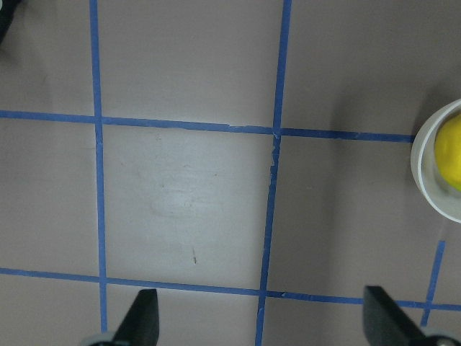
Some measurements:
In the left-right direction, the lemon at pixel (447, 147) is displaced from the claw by 9.5 inches to the right.
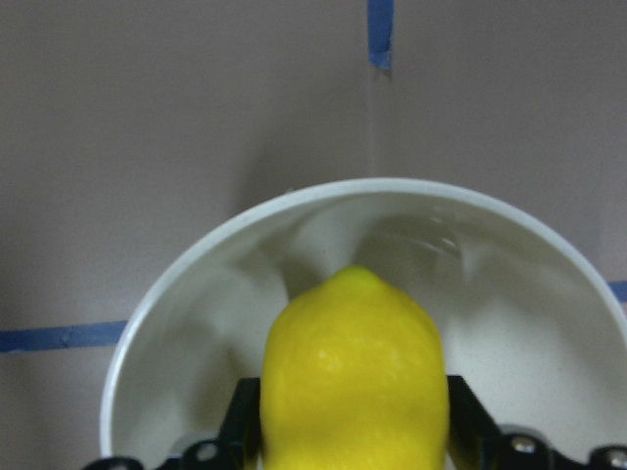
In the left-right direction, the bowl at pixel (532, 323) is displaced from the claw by 3.1 inches to the right.
